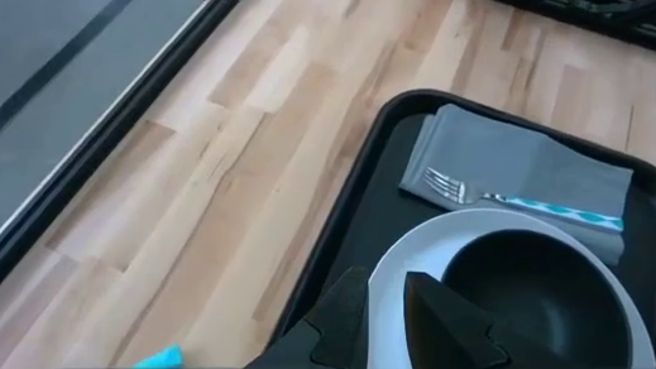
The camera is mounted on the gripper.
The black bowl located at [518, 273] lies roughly 305 millimeters from the fingertips.
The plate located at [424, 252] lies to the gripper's right.
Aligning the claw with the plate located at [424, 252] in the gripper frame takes 63 millimeters to the right and 121 millimeters down.
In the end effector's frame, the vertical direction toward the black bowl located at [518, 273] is down.
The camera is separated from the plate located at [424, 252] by 412 millimeters.
